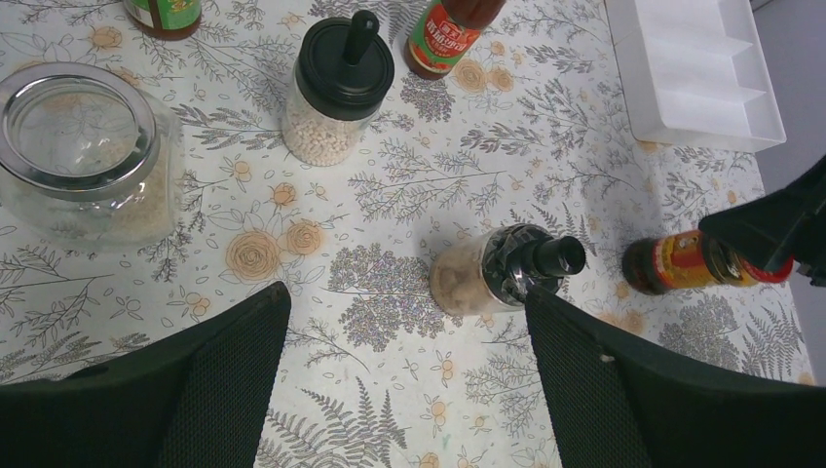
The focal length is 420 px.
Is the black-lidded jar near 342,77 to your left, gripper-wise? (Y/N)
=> Y.
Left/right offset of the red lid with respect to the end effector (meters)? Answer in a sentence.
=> I'd say 0.312 m to the right.
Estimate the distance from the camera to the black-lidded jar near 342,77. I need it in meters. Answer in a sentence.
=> It's roughly 0.262 m from the lens.
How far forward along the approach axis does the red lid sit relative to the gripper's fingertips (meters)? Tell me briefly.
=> 0.122 m along the approach axis.
